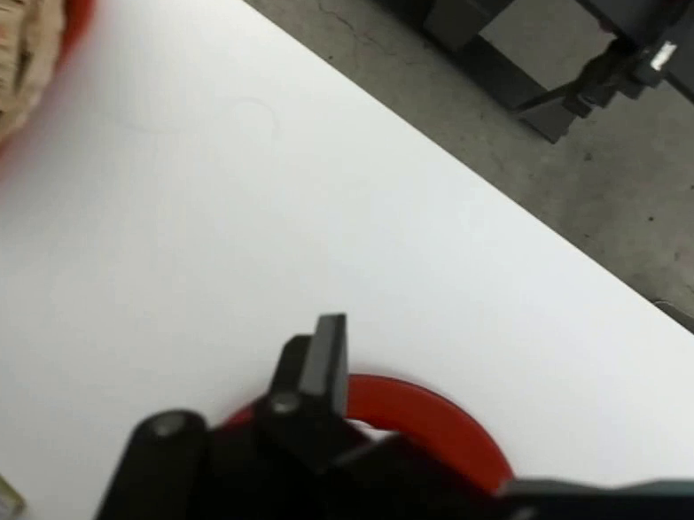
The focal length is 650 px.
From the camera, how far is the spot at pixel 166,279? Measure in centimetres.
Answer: 48.3 centimetres.
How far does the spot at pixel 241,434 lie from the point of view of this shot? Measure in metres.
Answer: 0.116 metres.
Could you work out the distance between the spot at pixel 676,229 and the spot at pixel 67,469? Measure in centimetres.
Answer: 128.6 centimetres.
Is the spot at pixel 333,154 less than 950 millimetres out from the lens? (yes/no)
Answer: Yes.
